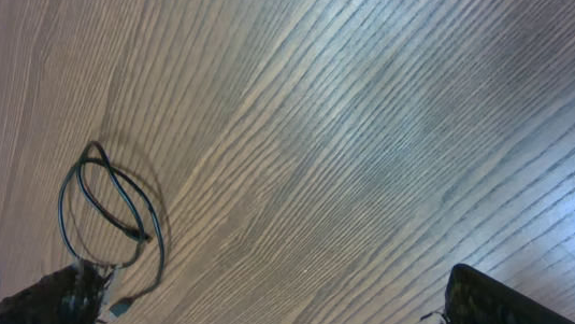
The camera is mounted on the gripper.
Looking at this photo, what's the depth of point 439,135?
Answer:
24.2 cm
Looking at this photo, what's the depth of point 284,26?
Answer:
25.5 cm
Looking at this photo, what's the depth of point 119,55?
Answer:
31.9 cm
